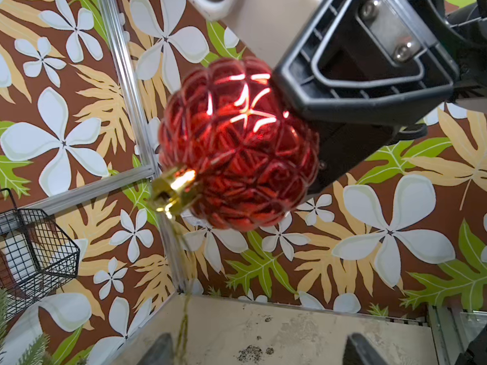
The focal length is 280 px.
breadth of the bauble: 3.4 centimetres
